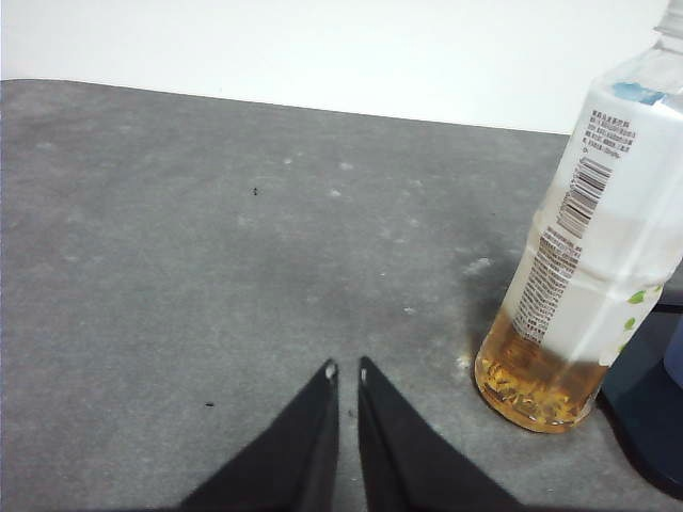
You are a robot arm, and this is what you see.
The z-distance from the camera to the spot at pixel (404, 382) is 28.0 centimeters.
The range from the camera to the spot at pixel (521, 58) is 67.6 centimeters.
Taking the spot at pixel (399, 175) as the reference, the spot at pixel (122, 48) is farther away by 8.3 centimeters.
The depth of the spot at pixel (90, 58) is 62.0 centimeters.
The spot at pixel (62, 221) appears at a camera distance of 36.8 centimeters.
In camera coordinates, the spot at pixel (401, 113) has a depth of 70.4 centimeters.
